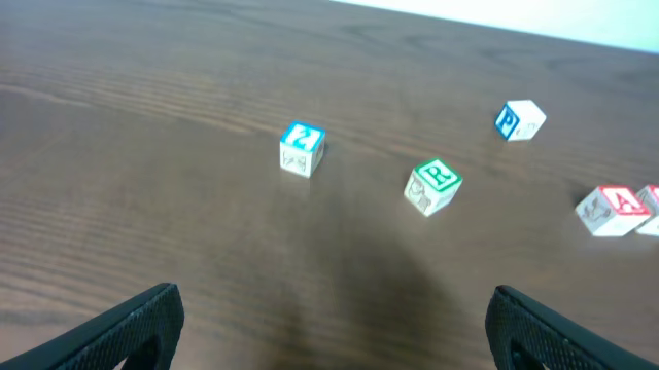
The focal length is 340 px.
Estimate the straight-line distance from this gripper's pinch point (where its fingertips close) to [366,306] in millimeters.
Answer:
134

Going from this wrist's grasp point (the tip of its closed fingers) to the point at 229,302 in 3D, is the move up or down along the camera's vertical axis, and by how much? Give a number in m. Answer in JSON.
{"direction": "down", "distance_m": 0.041}

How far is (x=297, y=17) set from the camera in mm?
482

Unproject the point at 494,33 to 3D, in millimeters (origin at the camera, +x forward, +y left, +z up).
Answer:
(517, -253, 238)

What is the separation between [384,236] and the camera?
255 millimetres

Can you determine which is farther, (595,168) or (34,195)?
(595,168)

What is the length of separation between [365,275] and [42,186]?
0.253m

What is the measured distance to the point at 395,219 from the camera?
267 mm

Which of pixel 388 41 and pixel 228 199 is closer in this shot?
pixel 228 199

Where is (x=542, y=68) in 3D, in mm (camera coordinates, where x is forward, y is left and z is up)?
(460, -291, 163)

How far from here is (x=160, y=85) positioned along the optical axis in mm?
348

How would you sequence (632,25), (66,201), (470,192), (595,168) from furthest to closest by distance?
(632,25) > (595,168) > (470,192) > (66,201)

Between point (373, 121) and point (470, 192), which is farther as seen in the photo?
point (373, 121)

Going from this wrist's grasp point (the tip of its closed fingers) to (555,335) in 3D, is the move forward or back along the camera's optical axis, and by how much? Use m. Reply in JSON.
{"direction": "back", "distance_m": 0.028}

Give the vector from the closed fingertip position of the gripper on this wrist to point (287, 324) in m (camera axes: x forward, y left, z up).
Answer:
(0.111, 0.027, -0.052)

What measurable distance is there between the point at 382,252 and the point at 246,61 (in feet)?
0.924

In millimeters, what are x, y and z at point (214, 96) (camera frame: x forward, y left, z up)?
(346, 122, 93)

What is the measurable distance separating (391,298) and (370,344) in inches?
1.35

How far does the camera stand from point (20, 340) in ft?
0.610

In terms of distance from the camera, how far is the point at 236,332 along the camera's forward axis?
0.658 feet

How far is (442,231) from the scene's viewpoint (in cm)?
26.4

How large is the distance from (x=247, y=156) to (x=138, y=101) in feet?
0.444

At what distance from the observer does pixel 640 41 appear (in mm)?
549

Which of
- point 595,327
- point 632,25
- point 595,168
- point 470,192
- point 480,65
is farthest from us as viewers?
point 632,25

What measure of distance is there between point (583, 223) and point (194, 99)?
1.245 ft

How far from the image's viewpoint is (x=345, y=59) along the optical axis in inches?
16.54

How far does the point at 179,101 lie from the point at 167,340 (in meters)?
0.297
